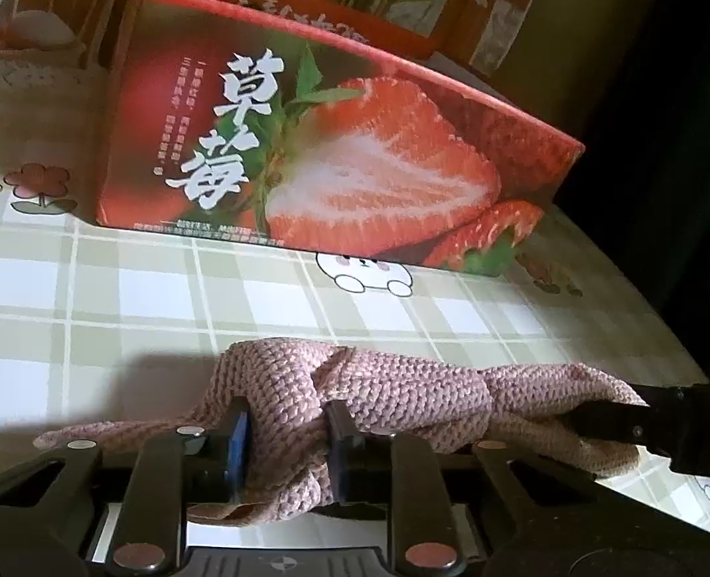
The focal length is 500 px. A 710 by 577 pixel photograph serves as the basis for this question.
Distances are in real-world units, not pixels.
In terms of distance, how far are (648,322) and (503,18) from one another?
17.08 inches

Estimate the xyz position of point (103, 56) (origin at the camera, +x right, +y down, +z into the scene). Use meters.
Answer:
(-0.288, -0.278, 0.485)

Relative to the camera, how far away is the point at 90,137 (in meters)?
0.29

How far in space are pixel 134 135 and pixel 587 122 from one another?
0.83m

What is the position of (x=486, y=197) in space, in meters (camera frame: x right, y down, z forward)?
(0.087, -0.059, 0.315)

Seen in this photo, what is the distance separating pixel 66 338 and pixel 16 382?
0.03 m

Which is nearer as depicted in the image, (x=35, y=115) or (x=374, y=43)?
(x=35, y=115)

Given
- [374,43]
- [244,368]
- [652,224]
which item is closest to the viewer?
[244,368]

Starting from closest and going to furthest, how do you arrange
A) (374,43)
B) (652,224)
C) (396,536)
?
1. (396,536)
2. (374,43)
3. (652,224)

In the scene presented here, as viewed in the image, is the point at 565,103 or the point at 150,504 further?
the point at 565,103

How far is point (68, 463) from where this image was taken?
0.253ft

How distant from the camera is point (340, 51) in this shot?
0.701 feet

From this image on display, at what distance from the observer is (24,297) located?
17.8 cm

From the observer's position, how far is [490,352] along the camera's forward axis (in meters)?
0.30

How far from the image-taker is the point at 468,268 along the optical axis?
36.2 cm

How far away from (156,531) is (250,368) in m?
0.08

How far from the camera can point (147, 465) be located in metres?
0.08

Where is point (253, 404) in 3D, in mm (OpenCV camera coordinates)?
(-28, 33, 136)

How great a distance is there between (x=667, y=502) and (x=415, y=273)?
0.25m

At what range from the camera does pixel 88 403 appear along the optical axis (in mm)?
160

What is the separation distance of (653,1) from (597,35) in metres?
0.15

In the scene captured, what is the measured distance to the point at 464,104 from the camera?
258 mm

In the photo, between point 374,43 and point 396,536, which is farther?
point 374,43
